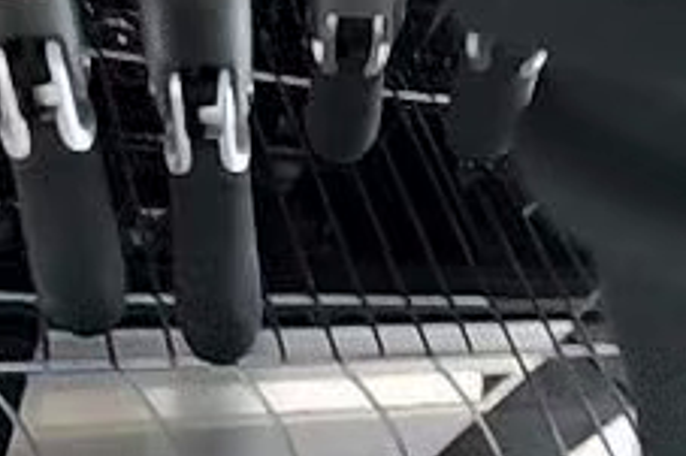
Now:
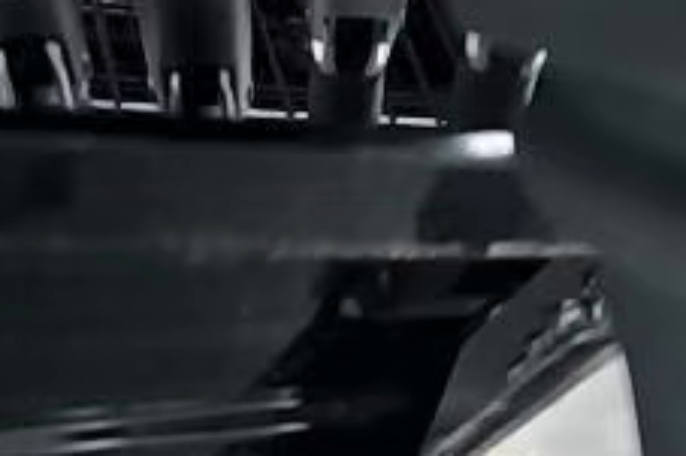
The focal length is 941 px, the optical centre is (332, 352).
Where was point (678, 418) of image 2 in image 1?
on the gripper
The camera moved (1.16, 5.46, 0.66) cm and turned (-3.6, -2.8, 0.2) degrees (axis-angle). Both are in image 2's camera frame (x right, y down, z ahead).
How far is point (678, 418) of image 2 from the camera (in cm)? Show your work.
Match in image 1: it moves with the camera, so can't triangulate
Depth by eye ≈ 7.2 cm
